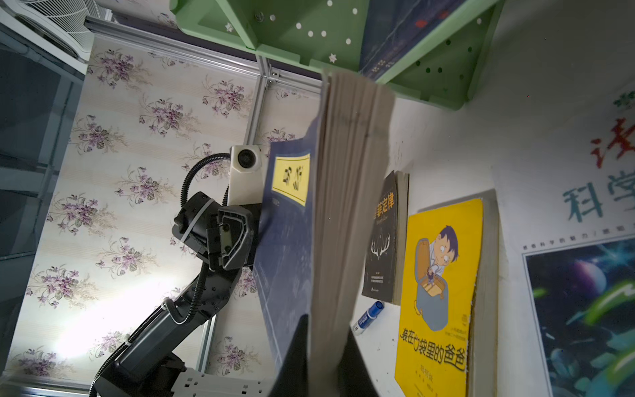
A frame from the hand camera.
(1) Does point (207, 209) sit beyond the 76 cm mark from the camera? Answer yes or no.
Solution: No.
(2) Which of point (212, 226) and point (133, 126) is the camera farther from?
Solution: Between point (133, 126) and point (212, 226), the one that lies farther from the camera is point (133, 126).
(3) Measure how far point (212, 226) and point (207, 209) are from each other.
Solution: The real-world distance between point (212, 226) and point (207, 209) is approximately 7.3 cm.
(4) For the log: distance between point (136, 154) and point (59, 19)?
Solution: The vector from point (136, 154) to point (59, 19) has a length of 187.0 cm.
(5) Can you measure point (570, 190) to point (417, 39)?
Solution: The Euclidean distance from point (570, 190) to point (417, 39) measures 14.4 cm.
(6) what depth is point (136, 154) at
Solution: Looking through the camera, point (136, 154) is about 74.8 cm away.
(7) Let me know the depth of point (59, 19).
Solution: In camera coordinates, point (59, 19) has a depth of 164.0 cm.
